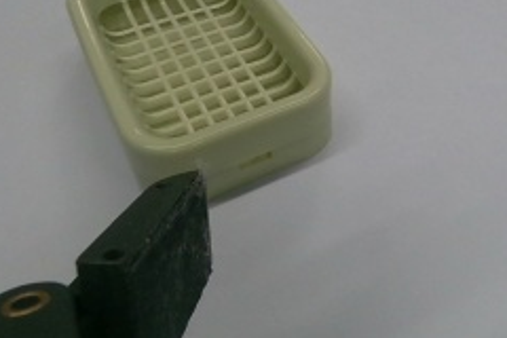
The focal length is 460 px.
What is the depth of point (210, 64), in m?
0.204
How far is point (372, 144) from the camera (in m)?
0.202
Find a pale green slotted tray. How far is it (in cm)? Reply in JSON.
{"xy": [210, 66], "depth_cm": 20.5}
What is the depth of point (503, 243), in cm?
17.6
